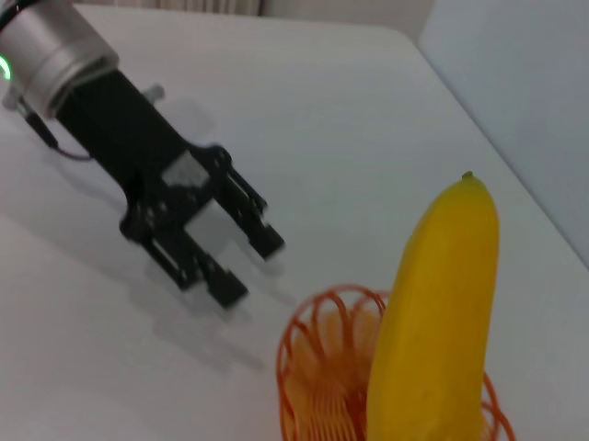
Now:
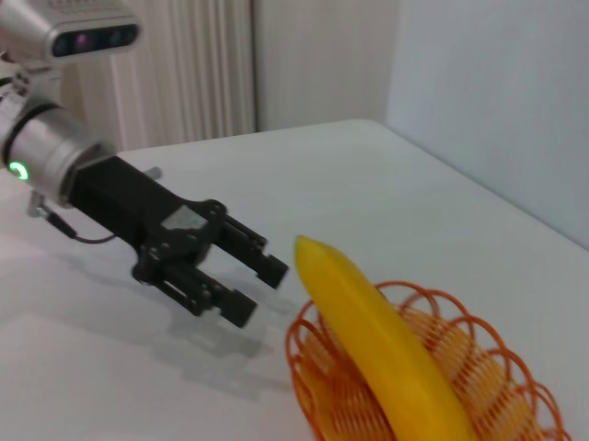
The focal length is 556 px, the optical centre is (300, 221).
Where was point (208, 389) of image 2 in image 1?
[179, 352]
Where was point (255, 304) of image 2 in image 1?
[246, 290]
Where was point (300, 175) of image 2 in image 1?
[315, 92]
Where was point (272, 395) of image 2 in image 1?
[244, 374]
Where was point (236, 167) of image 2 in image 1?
[247, 63]
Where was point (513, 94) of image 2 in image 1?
[572, 74]
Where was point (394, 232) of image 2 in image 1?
[401, 196]
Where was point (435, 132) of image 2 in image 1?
[470, 79]
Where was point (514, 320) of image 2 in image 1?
[500, 334]
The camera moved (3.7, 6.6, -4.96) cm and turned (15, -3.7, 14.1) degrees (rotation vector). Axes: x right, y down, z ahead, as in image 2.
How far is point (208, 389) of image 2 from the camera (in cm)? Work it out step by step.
Same point in image 1: (179, 352)
Lens distortion: small
With the camera's turn undone = (179, 352) rotated by (-15, 3.7, -14.1) degrees = (263, 541)
Parallax in y = 541 - 389 = 152 px
Pixels from centre = 541 - 221 = 320 px
Depth = (focal length · move down - pixels from centre · move ahead) / parallax = (556 · 6.6 - 320 · (-4.96)) / 152 = (3669.6 - (-1587.2)) / 152 = 5256.8 / 152 = 34.6 cm
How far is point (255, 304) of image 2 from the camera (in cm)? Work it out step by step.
Same point in image 1: (246, 290)
Lens distortion: small
With the camera's turn undone = (246, 290) rotated by (-15, 3.7, -14.1) degrees = (318, 452)
Parallax in y = 452 - 304 = 148 px
Pixels from centre = 452 - 221 = 231 px
Depth = (focal length · move down - pixels from centre · move ahead) / parallax = (556 · 6.6 - 231 · (-4.96)) / 148 = (3669.6 - (-1145.76)) / 148 = 4815.36 / 148 = 32.5 cm
